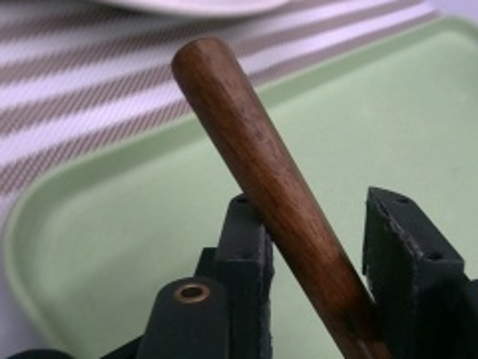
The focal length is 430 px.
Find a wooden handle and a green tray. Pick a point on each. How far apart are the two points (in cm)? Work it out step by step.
Wooden handle: pixel (218, 90), depth: about 8.0 cm
Green tray: pixel (423, 118), depth: about 26.3 cm
Offset across the image: about 10.2 cm
Depth offset = 26.3 - 8.0 = 18.3 cm
Total distance = sqrt(offset across the image^2 + depth offset^2) = sqrt(10.2^2 + 18.3^2) = 21.0 cm
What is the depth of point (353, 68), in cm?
25.9
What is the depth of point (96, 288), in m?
0.136
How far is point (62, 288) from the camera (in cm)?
13.2
